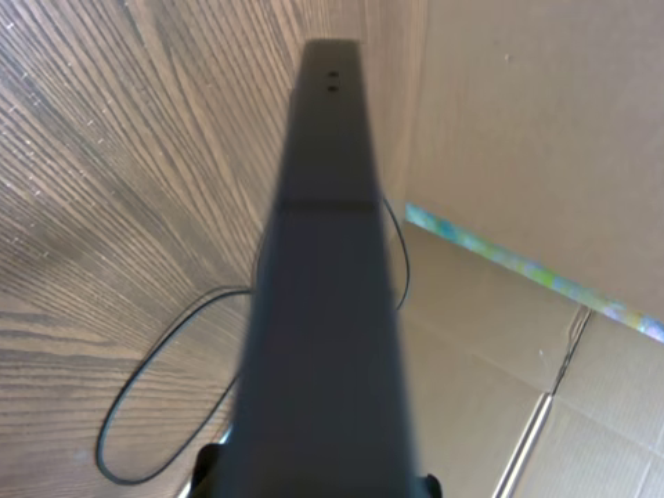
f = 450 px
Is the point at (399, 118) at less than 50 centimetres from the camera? Nope.
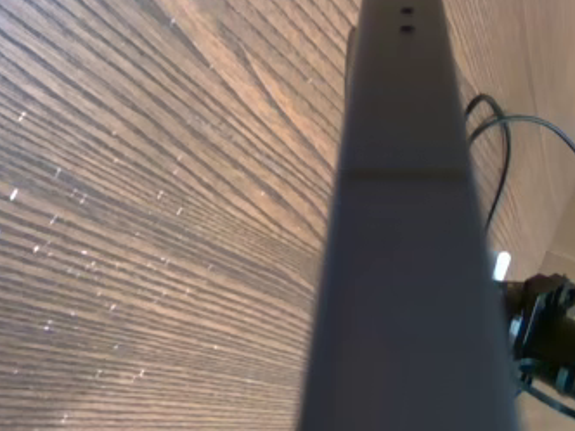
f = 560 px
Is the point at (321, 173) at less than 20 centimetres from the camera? Nope.
